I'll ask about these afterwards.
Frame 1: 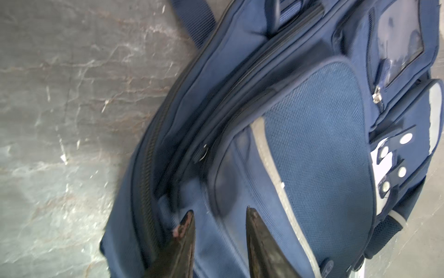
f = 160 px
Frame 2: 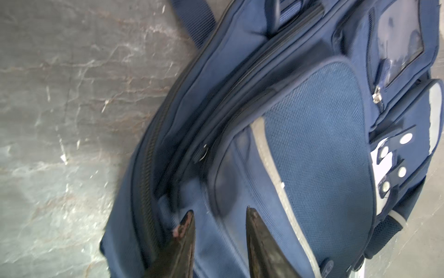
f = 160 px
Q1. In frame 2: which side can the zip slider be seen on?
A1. Right.

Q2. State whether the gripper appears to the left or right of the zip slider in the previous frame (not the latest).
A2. Left.

